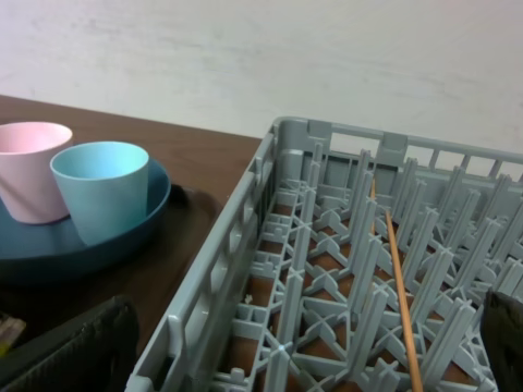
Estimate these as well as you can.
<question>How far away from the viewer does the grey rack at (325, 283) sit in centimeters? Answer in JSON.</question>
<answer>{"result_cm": 31.3}</answer>
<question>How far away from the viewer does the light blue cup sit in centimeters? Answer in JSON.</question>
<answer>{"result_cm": 33.6}</answer>
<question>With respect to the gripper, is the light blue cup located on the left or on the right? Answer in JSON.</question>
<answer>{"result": "left"}</answer>
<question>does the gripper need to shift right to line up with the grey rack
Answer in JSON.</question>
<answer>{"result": true}</answer>
